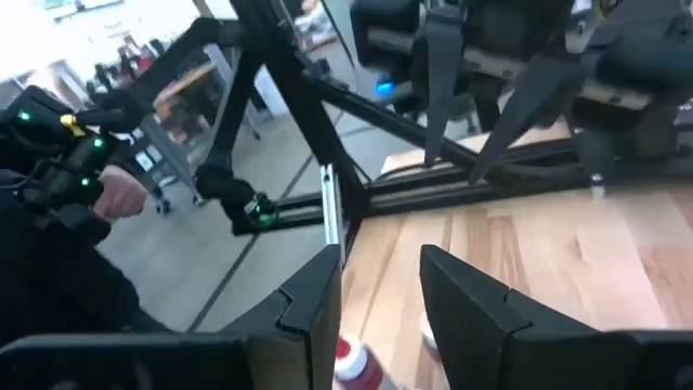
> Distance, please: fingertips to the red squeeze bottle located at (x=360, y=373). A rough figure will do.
Measured from the fingertips, the red squeeze bottle located at (x=360, y=373) is 7in away.
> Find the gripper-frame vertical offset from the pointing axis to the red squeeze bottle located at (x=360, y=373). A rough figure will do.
In the gripper's own frame, the vertical correction needed to align with the red squeeze bottle located at (x=360, y=373) is 6in down.
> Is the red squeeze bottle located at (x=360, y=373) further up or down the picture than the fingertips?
In the picture, the red squeeze bottle located at (x=360, y=373) appears further down.
